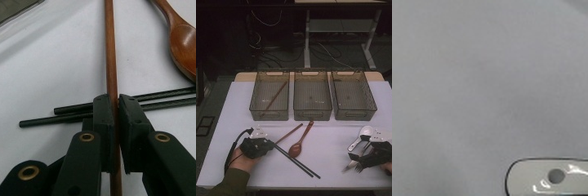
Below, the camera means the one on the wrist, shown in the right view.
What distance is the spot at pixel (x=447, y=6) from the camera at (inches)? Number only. 8.1
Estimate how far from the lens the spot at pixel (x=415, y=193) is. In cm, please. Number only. 13.0
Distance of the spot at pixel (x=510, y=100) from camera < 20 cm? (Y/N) Y
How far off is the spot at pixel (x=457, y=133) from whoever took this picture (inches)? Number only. 5.8
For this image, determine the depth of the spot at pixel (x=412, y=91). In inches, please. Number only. 6.5
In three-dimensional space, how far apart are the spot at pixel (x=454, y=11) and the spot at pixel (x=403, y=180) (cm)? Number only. 11.0
